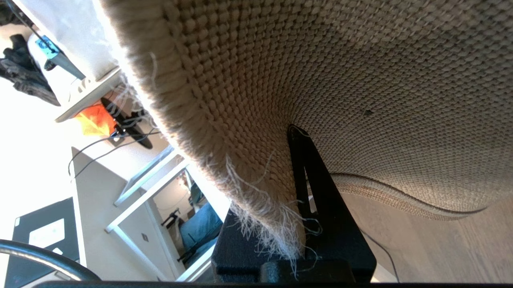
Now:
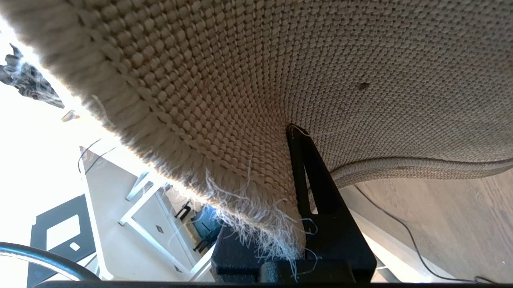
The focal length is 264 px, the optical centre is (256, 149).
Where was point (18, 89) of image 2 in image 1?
[14, 83]
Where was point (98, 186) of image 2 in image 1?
[87, 190]
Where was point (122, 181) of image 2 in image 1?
[111, 186]
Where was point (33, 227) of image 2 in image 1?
[16, 228]
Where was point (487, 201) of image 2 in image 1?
[465, 243]
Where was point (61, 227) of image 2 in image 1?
[45, 230]
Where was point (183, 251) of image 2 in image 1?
[167, 261]
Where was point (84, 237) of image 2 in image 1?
[68, 243]
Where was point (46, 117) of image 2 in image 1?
[39, 113]
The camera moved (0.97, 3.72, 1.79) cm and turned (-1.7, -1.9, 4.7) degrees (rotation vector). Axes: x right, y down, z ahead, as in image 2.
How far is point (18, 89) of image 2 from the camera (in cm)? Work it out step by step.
Same point in image 1: (14, 83)
Lens distortion: small
Corrected for the turn = (14, 83) rotated by (1.7, 1.9, -4.7) degrees = (23, 96)
Shift in y = 96 - 89 = 7 px, too small to triangulate
Depth: about 140.6 cm
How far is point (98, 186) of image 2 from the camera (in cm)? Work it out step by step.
Same point in image 1: (87, 190)
Lens distortion: small
Corrected for the turn = (87, 190) rotated by (1.7, 1.9, -4.7) degrees = (103, 194)
Shift in y = 194 - 186 = 8 px, too small to triangulate
Depth: about 105.2 cm
